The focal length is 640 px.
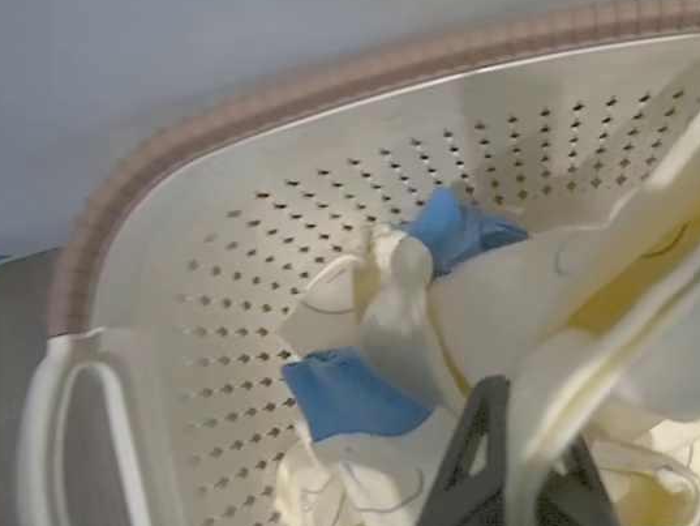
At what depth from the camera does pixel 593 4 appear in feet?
0.65

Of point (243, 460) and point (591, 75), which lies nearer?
point (591, 75)

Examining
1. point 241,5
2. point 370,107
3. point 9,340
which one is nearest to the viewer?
point 241,5

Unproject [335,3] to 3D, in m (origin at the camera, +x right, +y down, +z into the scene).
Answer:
(-0.003, -0.074, 0.191)

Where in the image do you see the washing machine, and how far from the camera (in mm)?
(82,41), 193 mm

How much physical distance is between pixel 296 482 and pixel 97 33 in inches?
7.39

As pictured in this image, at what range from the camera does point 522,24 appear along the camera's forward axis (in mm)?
204

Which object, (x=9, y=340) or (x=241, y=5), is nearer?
(x=241, y=5)

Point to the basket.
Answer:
(424, 60)

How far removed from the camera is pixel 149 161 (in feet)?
0.79

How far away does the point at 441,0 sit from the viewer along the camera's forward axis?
19.5 cm

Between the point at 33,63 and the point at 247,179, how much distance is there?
0.08m

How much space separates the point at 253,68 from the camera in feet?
0.73

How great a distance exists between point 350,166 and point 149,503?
144 mm

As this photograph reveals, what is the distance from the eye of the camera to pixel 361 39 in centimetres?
21.5

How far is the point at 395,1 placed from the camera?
0.632 feet

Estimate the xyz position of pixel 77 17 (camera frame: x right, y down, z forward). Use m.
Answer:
(-0.066, -0.061, 0.182)

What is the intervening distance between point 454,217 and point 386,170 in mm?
37

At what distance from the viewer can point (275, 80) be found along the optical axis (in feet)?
0.76
